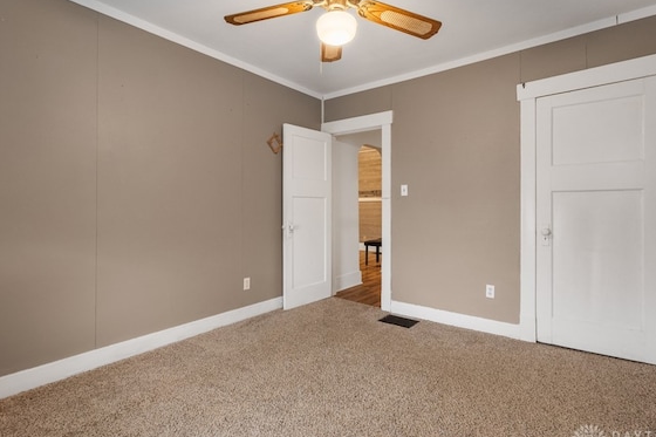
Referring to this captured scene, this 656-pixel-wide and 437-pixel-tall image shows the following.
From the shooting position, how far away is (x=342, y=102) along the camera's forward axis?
13.2 feet

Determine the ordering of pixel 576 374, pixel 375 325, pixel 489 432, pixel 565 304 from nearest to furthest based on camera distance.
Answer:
pixel 489 432
pixel 576 374
pixel 565 304
pixel 375 325

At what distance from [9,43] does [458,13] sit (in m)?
2.88

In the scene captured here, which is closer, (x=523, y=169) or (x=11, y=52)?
(x=11, y=52)

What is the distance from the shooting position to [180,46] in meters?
2.77

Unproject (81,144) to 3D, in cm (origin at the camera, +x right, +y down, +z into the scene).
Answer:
(-166, -50, 226)

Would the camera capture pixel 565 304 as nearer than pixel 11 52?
No

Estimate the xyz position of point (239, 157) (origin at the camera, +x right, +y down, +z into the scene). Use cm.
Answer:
(-86, -60, 325)

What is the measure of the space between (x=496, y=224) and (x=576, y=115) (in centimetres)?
103

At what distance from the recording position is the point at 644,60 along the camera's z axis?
2.32 m

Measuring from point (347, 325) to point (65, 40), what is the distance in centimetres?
307

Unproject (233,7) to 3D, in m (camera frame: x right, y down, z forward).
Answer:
(-0.66, -1.48, 2.31)

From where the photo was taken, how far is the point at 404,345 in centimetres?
278

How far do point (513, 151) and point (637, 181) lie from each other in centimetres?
83

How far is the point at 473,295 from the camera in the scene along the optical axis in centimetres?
312

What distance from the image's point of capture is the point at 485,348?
2.70 meters

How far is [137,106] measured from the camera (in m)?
2.52

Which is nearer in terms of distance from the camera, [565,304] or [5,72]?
[5,72]

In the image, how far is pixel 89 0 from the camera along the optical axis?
224 centimetres

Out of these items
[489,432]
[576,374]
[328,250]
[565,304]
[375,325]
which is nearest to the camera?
[489,432]

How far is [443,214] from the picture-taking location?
328cm

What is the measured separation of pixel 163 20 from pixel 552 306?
377cm

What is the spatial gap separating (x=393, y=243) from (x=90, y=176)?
8.91 ft
